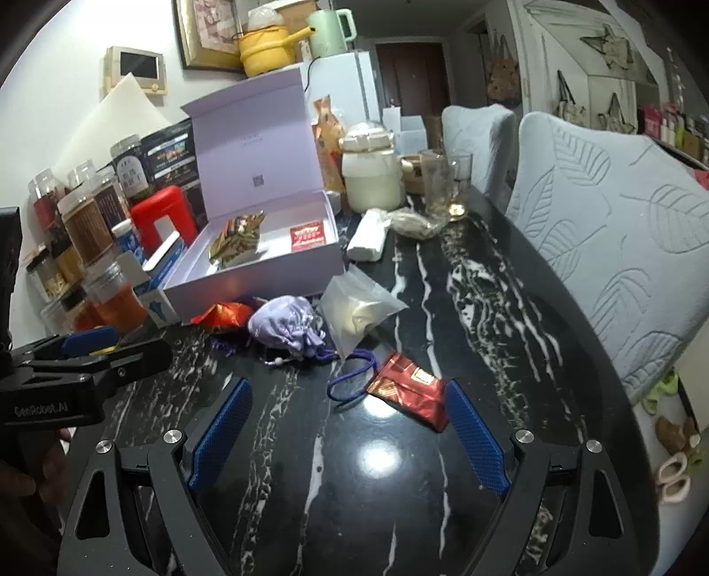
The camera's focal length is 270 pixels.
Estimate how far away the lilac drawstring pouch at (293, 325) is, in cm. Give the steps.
Real size ~ 5.4 cm
Endpoints: (271, 348), (313, 306)
Size in pixels = sqrt((313 - 271)**2 + (348 - 306)**2) = 59 px
Depth = focal length * real size / size in pixels = 270 * 5.4 / 59 = 24.7 cm
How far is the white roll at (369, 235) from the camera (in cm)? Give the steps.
Real size ~ 4.3 cm
Endpoints: (355, 232), (385, 240)
Size in pixels = sqrt((385 - 355)**2 + (240 - 232)**2) = 31 px
Depth = focal length * real size / size in pixels = 270 * 4.3 / 31 = 37.5 cm
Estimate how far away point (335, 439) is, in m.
0.177
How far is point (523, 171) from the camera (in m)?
0.375
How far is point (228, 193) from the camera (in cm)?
43.1
